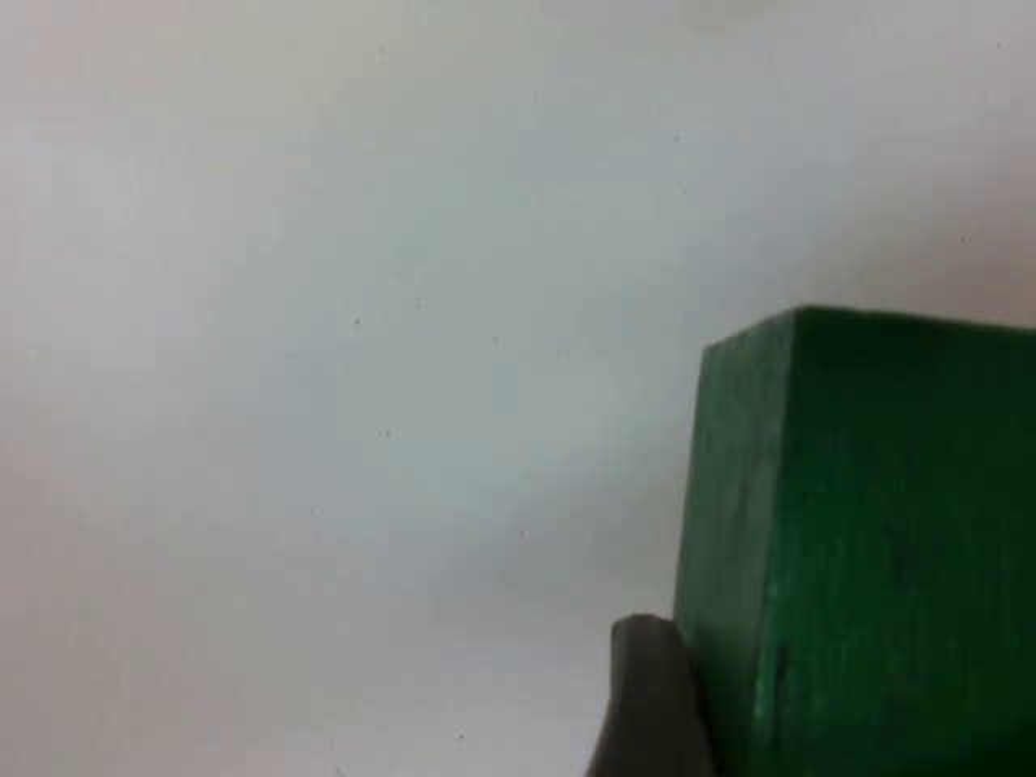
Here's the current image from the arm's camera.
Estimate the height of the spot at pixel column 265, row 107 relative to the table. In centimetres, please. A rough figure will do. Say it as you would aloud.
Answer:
zero centimetres
